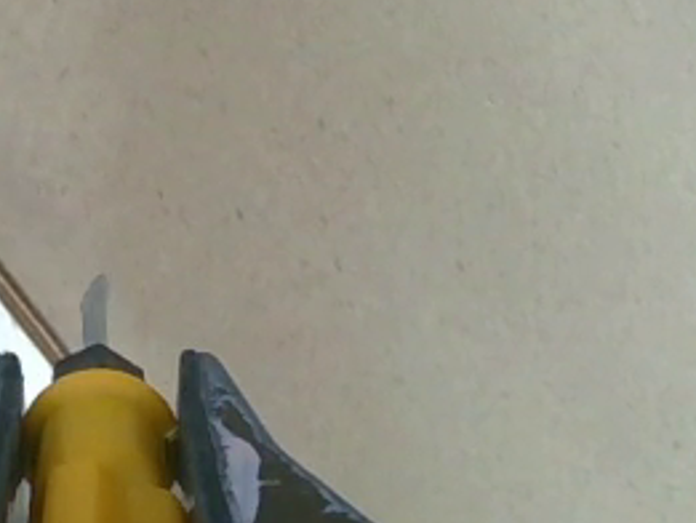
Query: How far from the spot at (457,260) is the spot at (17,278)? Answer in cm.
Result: Straight line: 8.5 cm.
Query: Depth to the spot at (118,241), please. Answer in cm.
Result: It's roughly 22.1 cm from the lens.
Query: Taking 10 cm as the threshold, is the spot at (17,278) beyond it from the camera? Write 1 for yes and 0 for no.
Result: 1
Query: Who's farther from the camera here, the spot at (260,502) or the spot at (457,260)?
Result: The spot at (457,260) is deeper.
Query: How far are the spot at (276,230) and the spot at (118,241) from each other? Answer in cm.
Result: roughly 3.0 cm
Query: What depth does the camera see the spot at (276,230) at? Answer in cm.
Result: That's 22.3 cm.
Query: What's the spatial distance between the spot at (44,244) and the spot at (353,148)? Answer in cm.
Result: 6.2 cm
